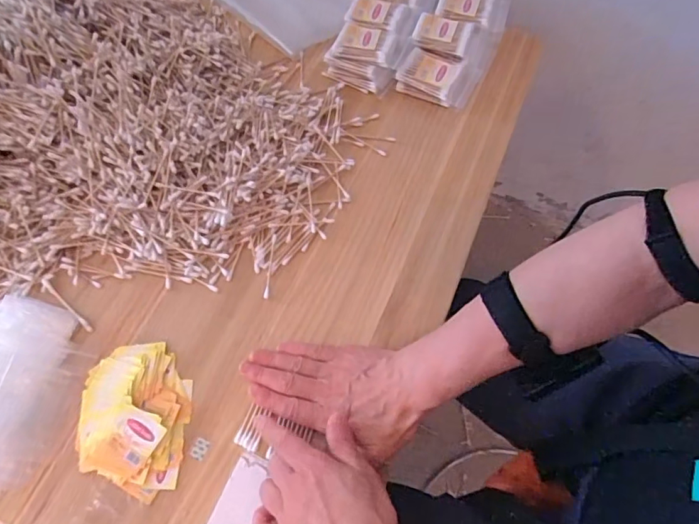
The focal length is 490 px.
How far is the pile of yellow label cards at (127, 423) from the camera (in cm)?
42.9
